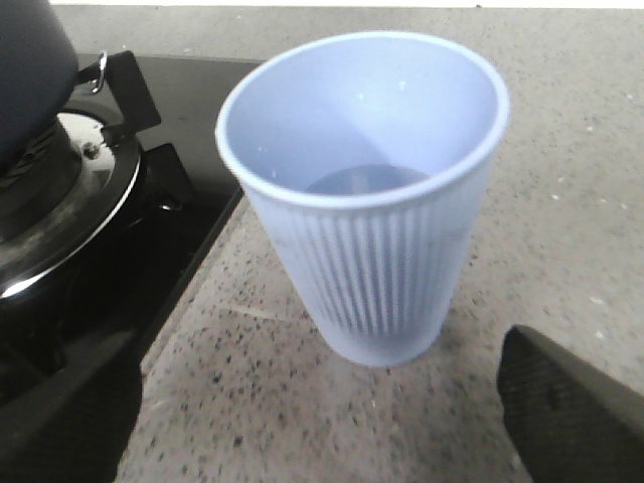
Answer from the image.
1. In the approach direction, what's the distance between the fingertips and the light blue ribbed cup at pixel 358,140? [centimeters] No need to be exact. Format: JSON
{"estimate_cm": 9}
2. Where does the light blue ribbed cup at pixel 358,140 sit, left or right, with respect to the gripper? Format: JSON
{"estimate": "right"}
